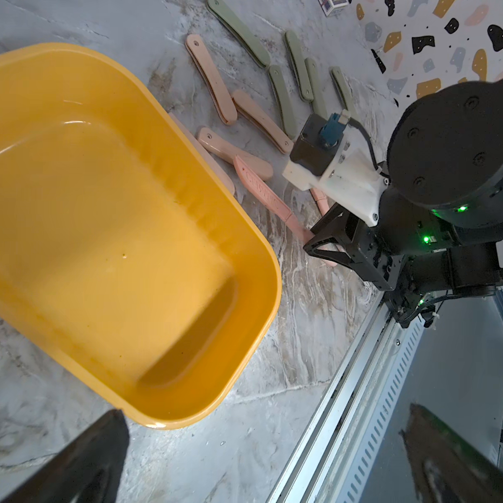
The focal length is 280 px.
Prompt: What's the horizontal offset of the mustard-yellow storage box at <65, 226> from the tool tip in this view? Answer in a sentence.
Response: Relative to the jaws, the side-to-side position of the mustard-yellow storage box at <65, 226> is 15.7cm to the left.

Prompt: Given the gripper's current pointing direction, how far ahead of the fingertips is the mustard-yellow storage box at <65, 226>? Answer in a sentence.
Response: Measured along the approach axis, the fingertips are short of the mustard-yellow storage box at <65, 226> by 14.6cm.

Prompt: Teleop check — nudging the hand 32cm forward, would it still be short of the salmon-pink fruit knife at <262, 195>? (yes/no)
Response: No

